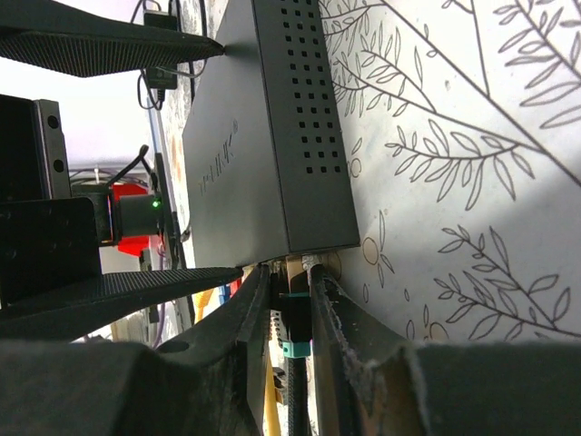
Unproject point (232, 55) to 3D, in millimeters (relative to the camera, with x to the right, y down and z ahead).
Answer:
(-21, -60, 146)

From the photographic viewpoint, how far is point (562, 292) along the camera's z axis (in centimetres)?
6.8

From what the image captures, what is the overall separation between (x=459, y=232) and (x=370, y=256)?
37mm

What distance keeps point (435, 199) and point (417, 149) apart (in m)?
0.014

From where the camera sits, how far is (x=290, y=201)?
0.117m

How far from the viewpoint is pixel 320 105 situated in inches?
4.96

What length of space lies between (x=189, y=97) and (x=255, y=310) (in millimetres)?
321

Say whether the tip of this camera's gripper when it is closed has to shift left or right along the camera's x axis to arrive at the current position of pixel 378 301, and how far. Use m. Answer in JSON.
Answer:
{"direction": "right", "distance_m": 0.026}

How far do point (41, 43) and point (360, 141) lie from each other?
4.59 inches

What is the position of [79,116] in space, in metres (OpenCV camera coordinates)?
(-0.412, -0.198, 0.767)

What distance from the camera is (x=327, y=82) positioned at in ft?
0.422

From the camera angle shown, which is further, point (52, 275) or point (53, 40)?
point (52, 275)

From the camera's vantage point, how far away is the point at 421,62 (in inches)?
3.73

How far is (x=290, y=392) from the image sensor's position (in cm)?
13.1

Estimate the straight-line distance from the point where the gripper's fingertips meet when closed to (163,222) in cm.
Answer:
46.7

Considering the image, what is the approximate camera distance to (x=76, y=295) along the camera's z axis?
0.153 metres

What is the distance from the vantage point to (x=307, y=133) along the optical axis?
4.80 inches

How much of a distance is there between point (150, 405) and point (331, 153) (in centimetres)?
10.1

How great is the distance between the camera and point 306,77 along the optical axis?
125mm

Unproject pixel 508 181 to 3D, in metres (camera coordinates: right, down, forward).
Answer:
(0.043, -0.007, 0.076)

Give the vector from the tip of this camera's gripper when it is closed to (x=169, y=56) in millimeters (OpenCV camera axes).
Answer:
(-50, -86, 11)

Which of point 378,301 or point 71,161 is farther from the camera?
point 71,161

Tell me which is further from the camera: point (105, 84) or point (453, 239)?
point (105, 84)

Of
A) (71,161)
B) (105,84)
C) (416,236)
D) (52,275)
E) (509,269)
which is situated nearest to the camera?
(509,269)

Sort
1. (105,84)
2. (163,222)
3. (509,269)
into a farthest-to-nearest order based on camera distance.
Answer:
(105,84) > (163,222) > (509,269)

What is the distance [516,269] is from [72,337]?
14.0 cm

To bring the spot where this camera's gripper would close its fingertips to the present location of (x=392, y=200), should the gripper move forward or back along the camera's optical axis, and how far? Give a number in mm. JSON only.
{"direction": "back", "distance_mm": 40}
